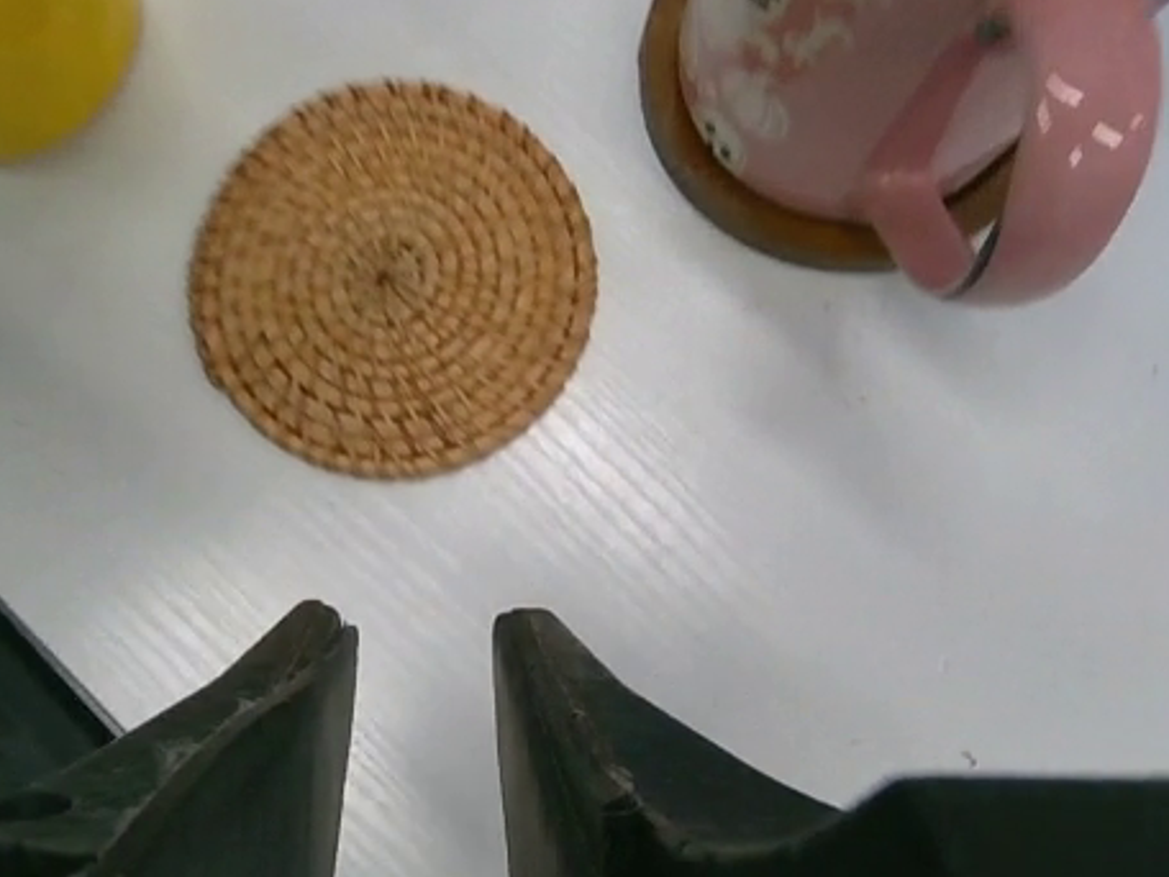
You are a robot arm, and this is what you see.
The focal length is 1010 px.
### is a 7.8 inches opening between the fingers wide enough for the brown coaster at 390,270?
yes

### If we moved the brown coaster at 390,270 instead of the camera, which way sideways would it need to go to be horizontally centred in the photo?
right

